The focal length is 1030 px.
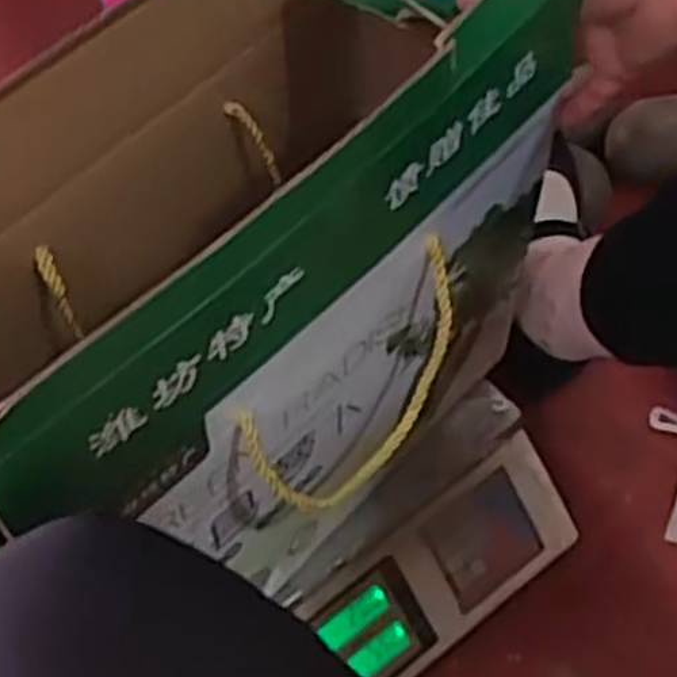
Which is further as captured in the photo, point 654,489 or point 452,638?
point 654,489

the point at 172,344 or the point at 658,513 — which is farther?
the point at 658,513

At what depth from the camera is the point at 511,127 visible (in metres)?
0.504

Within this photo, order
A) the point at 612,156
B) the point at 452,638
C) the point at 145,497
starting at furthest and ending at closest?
1. the point at 612,156
2. the point at 452,638
3. the point at 145,497

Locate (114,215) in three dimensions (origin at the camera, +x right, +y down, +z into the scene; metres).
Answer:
(-0.116, -0.064, 0.528)

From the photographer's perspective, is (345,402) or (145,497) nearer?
(145,497)

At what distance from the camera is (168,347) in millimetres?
376

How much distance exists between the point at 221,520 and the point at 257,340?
0.438 ft

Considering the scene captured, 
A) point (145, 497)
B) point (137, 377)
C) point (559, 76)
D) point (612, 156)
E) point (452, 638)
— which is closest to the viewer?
point (137, 377)

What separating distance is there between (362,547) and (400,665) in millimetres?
95

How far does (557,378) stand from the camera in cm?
83.4

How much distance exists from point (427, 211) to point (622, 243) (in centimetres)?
18.1

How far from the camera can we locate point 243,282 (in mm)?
387

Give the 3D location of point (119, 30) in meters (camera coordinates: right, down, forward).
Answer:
(-0.097, -0.137, 0.453)

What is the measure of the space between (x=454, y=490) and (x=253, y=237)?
38.4 cm

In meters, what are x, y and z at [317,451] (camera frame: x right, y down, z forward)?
(-0.012, 0.062, 0.569)

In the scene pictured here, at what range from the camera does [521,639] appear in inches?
28.96

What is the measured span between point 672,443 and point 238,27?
487mm

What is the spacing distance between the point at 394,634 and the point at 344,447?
19.4 centimetres

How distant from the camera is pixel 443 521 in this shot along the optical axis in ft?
2.336

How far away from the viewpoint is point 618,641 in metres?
0.741

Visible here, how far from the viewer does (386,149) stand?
413 mm

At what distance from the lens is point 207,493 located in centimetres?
48.2
